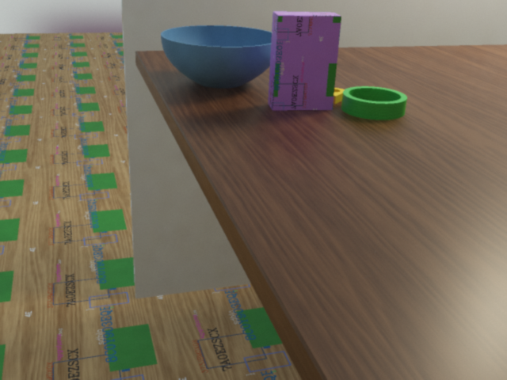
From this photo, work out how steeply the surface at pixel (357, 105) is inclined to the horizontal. approximately 90°
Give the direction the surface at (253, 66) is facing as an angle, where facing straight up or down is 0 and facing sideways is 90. approximately 61°
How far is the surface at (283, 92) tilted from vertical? approximately 0°
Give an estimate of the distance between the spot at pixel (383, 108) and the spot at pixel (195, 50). approximately 11.4 inches
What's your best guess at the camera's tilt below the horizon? approximately 24°
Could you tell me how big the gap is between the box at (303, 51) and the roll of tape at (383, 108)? approximately 0.6 inches
